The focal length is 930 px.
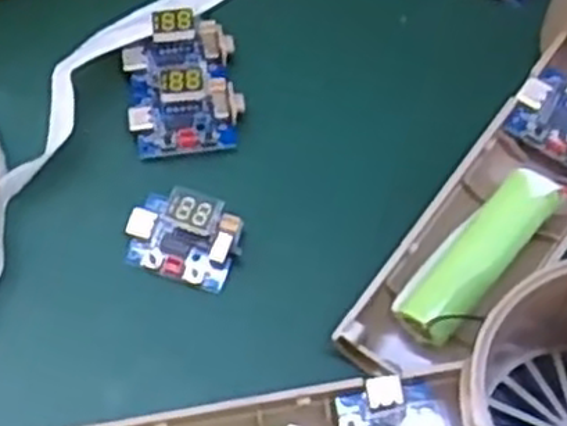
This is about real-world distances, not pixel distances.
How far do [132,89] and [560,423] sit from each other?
0.499ft

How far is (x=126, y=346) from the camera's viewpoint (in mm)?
260

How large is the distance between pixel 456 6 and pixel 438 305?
115 millimetres

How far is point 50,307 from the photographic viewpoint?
26.1 centimetres

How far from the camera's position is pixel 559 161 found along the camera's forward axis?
0.846 feet

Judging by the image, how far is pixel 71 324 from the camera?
26.1 cm

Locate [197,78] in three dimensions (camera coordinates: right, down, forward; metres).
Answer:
(-0.025, -0.039, 0.274)

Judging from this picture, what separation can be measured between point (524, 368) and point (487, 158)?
57 mm

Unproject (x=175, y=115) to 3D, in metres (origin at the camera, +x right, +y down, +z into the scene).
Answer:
(-0.032, -0.029, 0.278)

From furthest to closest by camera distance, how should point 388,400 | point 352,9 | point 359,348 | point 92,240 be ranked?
point 352,9 → point 92,240 → point 359,348 → point 388,400

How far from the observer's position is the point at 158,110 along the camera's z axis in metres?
0.278

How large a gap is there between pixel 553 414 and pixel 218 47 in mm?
142

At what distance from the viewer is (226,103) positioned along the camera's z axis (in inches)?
10.95

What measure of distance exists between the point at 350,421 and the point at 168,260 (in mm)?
71

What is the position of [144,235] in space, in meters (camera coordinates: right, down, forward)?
(-0.039, 0.006, 0.260)

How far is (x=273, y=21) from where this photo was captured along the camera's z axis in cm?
30.4

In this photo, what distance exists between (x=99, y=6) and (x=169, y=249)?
90 mm

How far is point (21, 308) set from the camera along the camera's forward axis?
260mm

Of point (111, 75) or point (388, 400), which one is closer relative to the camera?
point (388, 400)

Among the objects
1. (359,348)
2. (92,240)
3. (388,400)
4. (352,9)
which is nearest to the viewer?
(388,400)

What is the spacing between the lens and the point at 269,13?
11.99 inches

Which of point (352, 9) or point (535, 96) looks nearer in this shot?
point (535, 96)

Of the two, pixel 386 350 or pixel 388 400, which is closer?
pixel 388 400
